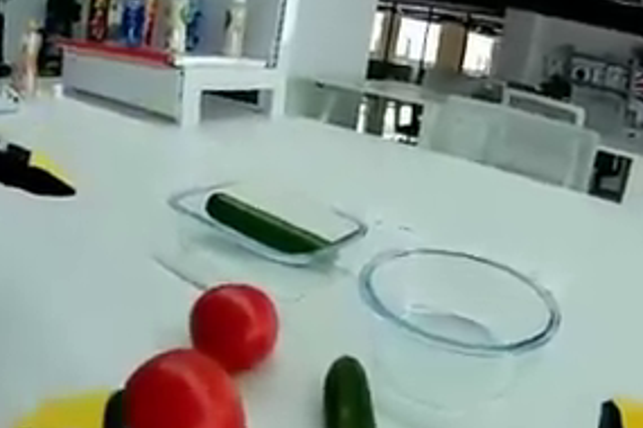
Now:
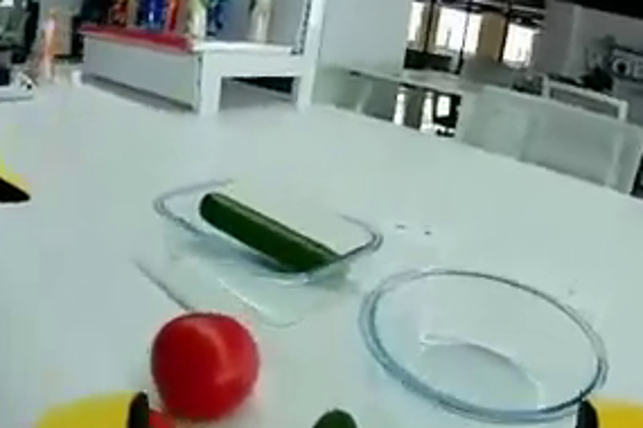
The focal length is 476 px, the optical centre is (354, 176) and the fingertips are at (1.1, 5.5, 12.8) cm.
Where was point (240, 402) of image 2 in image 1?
[265, 355]
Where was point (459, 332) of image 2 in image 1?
[439, 303]
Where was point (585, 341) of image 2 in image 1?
[540, 301]
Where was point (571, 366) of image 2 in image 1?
[528, 319]
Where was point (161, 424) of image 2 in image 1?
[206, 373]
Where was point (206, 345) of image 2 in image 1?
[238, 309]
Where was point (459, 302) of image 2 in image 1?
[437, 279]
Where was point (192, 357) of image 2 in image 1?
[227, 319]
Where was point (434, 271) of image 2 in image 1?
[416, 250]
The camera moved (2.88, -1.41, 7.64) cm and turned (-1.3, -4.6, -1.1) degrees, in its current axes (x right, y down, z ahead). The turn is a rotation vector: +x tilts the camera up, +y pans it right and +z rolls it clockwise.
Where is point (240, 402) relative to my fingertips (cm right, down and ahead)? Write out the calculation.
Match in image 1: (265, 355)
Lens distortion: too large to triangulate
Estimated depth: about 26.2 cm
Right of the camera: about -7.0 cm
Down from the camera: about 13.8 cm
From the fingertips = (right, down, depth) - fingertips = (-7.0, 13.8, 26.2) - (1.1, 5.5, 12.8) = (-8.1, 8.3, 13.4) cm
Between the fingers? no
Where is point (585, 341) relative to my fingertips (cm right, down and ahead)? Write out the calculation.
Match in image 1: (540, 301)
Lens distortion: too large to triangulate
Estimated depth: about 29.8 cm
Right of the camera: about 16.6 cm
Down from the camera: about 11.8 cm
From the fingertips = (right, down, depth) - fingertips = (16.6, 11.8, 29.8) - (1.1, 5.5, 12.8) = (15.5, 6.3, 17.0) cm
Between the fingers? no
